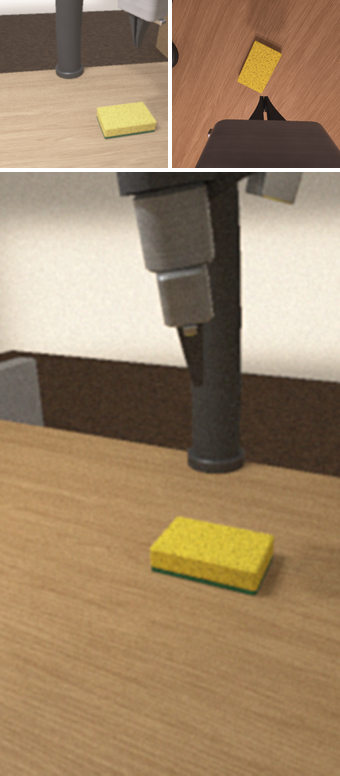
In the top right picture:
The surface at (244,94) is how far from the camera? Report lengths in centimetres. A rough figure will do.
about 37 cm
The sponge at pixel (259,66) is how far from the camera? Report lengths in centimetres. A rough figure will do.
about 32 cm
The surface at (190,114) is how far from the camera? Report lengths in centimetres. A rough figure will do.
about 40 cm
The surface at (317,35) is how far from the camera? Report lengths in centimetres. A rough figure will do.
about 31 cm
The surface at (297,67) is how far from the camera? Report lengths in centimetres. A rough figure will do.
about 34 cm
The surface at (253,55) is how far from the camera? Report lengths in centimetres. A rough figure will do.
about 31 cm
